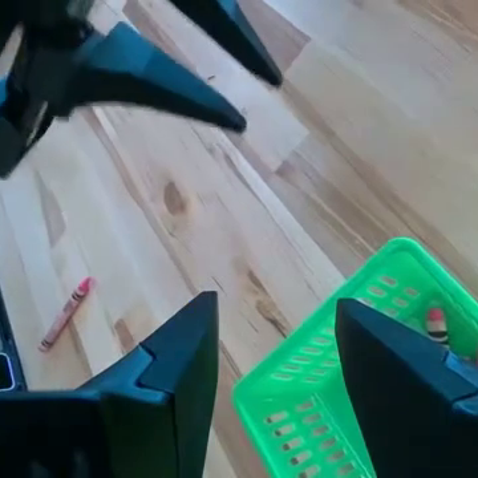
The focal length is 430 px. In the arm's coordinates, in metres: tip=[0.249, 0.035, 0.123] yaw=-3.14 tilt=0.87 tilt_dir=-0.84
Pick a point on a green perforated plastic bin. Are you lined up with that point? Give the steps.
Green perforated plastic bin: at (290, 397)
Spot straight below the gripper: (439, 330)
Offset right in the image ≈ -0.070 m
Offset up in the image ≈ -0.034 m
Image right, in the arm's axes = (cos(yaw), sin(yaw)) = (cos(-3.14), sin(-3.14)) = (-1.000, -0.002)
Image up, in the arm's axes = (-sin(yaw), cos(yaw)) = (0.002, -1.000)
Move = offset right × image right + offset up × image up = -0.070 × (-1.000, -0.002) + (-0.034) × (0.002, -1.000) = (0.070, 0.034) m
Goal = tip + move = (0.249, 0.035) + (0.070, 0.034) = (0.319, 0.069) m
Distance to move = √(0.070² + 0.034²) = 0.078 m
Lined up (within 0.02 m)? 0.078 ≥ 0.02, so no
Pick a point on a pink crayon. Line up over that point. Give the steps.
Pink crayon: at (84, 287)
Spot straight below the gripper: (439, 330)
Offset right in the image ≈ -0.294 m
Offset up in the image ≈ 0.043 m
Image right, in the arm's axes = (cos(yaw), sin(yaw)) = (cos(-3.14), sin(-3.14)) = (-1.000, -0.002)
Image up, in the arm's axes = (-sin(yaw), cos(yaw)) = (0.002, -1.000)
Move = offset right × image right + offset up × image up = -0.294 × (-1.000, -0.002) + 0.043 × (0.002, -1.000) = (0.294, -0.042) m
Goal = tip + move = (0.249, 0.035) + (0.294, -0.042) = (0.543, -0.007) m
Distance to move = √(0.294² + (-0.042)²) = 0.297 m
Lined up before the move (within 0.02 m)? 0.297 ≥ 0.02, so no
